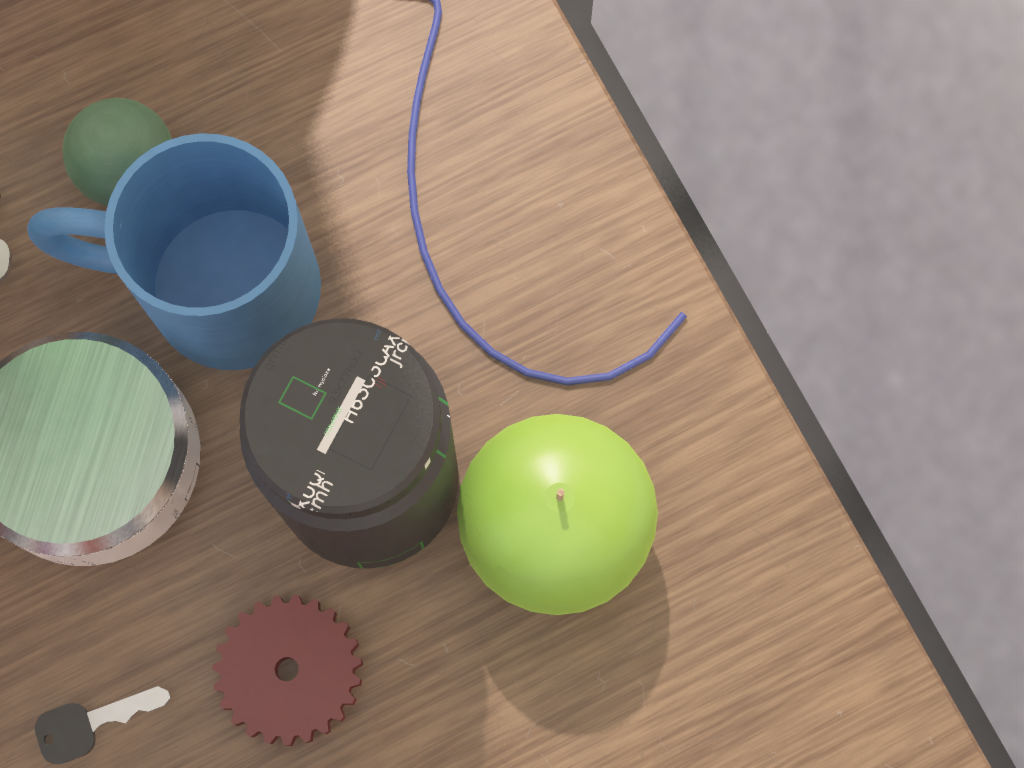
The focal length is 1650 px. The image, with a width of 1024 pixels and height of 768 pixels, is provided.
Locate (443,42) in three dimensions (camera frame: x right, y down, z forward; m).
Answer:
(-0.028, -0.142, 0.685)

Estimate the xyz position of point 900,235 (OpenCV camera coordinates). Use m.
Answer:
(0.260, -0.099, 1.105)

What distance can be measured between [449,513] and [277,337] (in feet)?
0.31

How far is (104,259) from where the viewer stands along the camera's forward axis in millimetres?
637

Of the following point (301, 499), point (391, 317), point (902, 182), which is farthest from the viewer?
point (902, 182)

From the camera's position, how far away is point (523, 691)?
24.42 inches

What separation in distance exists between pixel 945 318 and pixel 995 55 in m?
0.27

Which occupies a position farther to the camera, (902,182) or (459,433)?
(902,182)

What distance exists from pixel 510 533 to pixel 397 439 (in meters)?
0.07

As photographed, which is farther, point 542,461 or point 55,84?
point 55,84

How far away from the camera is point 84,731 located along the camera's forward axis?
61.3cm

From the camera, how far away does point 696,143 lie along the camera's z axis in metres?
1.45

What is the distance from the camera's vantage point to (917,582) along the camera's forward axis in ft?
4.72

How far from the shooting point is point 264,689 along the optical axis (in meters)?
0.61

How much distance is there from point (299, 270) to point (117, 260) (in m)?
0.07

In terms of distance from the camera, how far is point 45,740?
0.61 meters

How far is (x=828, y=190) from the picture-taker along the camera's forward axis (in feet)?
3.92
